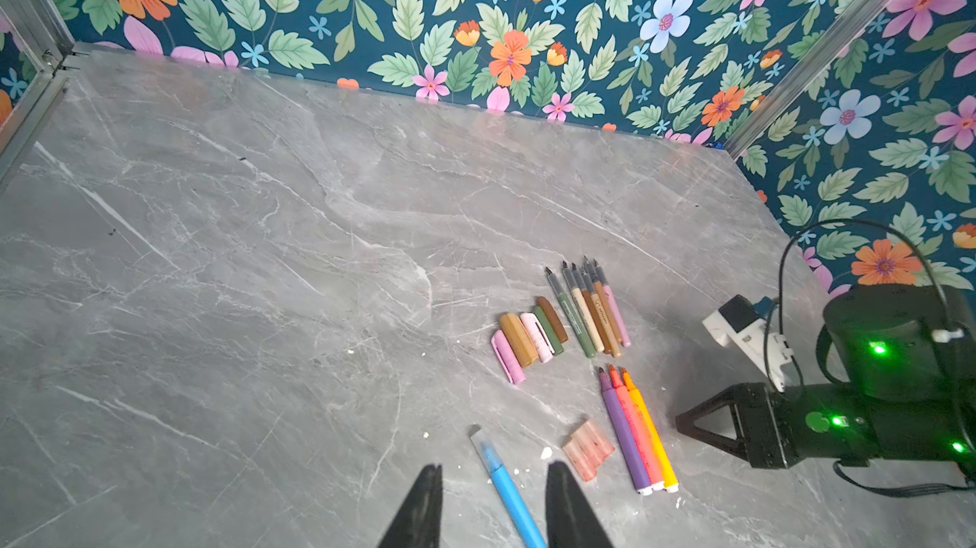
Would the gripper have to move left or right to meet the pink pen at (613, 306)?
right
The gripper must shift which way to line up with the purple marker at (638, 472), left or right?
right
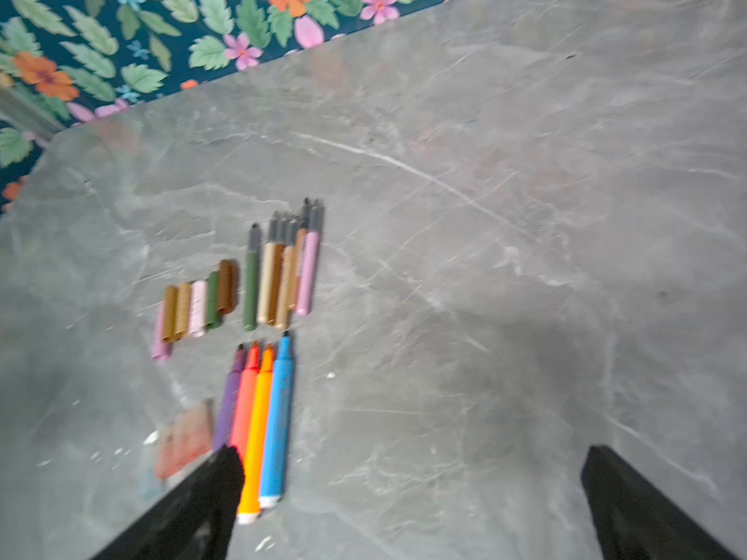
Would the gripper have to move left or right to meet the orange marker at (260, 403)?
left
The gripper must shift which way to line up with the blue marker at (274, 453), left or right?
left
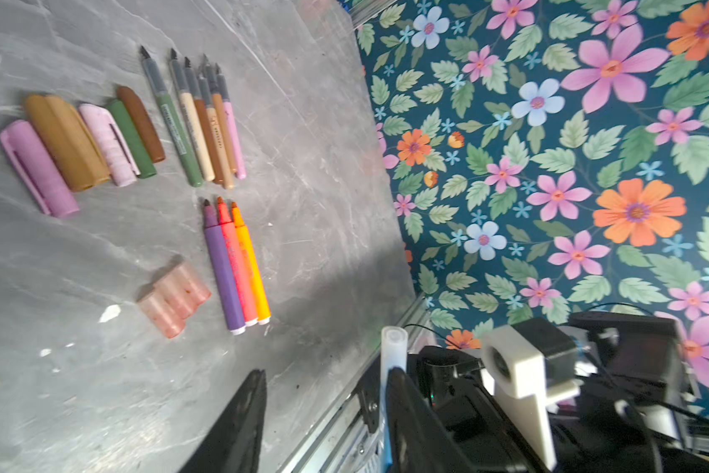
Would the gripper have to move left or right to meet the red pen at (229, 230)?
left
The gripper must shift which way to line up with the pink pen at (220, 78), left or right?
left
